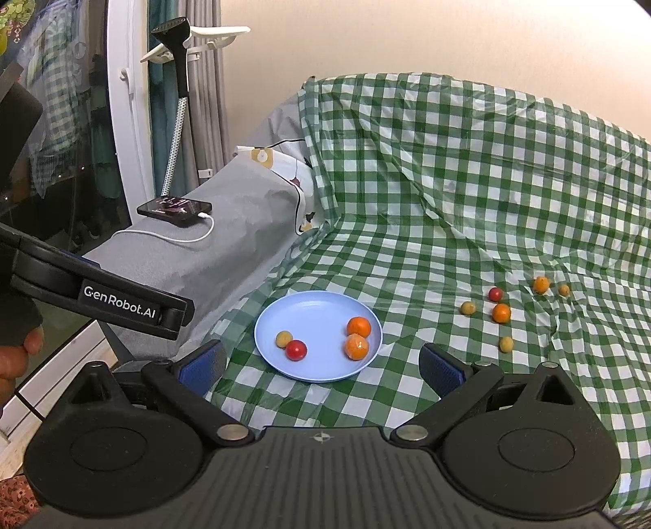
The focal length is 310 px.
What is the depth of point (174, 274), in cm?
41.8
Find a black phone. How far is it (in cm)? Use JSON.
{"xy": [177, 210], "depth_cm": 48.8}
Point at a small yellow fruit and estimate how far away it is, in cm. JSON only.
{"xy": [466, 309], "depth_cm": 52.1}
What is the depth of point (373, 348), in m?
0.45
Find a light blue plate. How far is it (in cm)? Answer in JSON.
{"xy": [315, 316], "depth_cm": 51.5}
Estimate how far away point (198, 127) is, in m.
0.87
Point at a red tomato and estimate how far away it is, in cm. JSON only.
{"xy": [295, 349], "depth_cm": 43.0}
